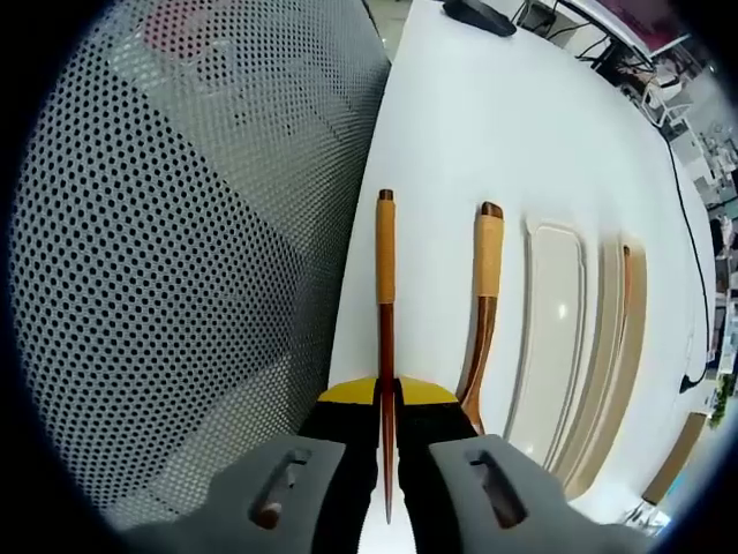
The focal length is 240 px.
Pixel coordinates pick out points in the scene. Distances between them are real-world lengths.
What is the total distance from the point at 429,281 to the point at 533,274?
69 millimetres

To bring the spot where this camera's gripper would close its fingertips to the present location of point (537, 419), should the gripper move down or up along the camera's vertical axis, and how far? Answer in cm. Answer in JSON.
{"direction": "down", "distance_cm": 4.7}

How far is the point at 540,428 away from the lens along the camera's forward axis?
11.8cm

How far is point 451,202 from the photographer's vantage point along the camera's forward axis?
0.135m

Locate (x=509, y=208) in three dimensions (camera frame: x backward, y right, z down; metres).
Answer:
(-0.136, 0.081, -0.039)

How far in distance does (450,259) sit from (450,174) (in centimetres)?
5.3

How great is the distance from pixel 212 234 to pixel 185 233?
12 mm

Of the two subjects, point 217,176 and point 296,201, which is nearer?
point 217,176

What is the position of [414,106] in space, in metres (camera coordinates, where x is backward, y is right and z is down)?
(-0.145, 0.024, -0.117)

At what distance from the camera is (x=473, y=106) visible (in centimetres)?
14.7

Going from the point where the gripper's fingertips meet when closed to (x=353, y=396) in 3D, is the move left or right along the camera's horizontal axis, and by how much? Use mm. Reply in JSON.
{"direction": "left", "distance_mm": 23}

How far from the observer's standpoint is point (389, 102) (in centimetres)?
14.6

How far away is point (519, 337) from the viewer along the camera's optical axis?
0.126 m

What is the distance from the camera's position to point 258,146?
8.5 cm

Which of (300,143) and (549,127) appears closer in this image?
(300,143)

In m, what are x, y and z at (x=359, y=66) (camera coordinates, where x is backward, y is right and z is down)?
(-0.128, -0.015, -0.146)

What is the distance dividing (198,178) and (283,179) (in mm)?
43

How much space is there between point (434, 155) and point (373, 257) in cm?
7.7

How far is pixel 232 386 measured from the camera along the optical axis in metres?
0.088

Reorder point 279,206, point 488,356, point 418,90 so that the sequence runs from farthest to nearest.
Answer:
point 418,90 → point 488,356 → point 279,206

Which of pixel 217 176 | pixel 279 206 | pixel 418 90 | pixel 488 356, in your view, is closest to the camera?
pixel 217 176

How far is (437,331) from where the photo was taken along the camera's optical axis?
0.412 feet

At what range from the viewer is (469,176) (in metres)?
0.138

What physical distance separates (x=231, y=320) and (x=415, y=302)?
0.298 ft

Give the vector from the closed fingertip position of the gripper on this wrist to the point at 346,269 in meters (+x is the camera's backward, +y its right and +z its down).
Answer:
(-0.001, -0.030, -0.056)

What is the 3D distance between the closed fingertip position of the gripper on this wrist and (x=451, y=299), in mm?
48
